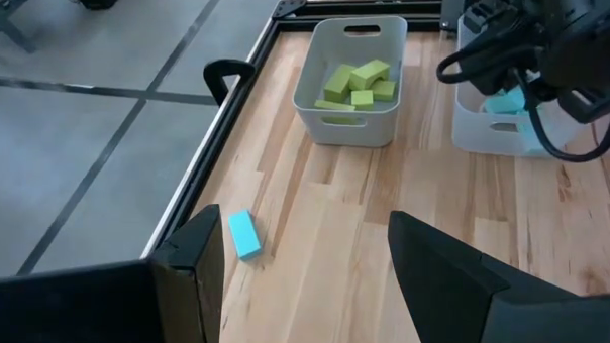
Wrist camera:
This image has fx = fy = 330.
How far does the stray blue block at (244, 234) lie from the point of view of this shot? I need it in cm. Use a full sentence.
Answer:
From the lens, the stray blue block at (244, 234) is about 41.0 cm away.
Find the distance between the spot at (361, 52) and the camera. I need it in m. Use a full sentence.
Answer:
The camera is separated from the spot at (361, 52) by 0.536 m.
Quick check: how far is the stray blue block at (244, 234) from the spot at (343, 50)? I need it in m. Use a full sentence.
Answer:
The 3D distance between the stray blue block at (244, 234) and the spot at (343, 50) comes to 0.339 m.
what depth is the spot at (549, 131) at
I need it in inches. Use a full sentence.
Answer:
The spot at (549, 131) lies at roughly 14.4 in from the camera.
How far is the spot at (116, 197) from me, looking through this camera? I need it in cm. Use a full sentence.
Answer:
The range from the camera to the spot at (116, 197) is 164.4 cm.
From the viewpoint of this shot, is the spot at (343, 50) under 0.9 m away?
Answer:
yep
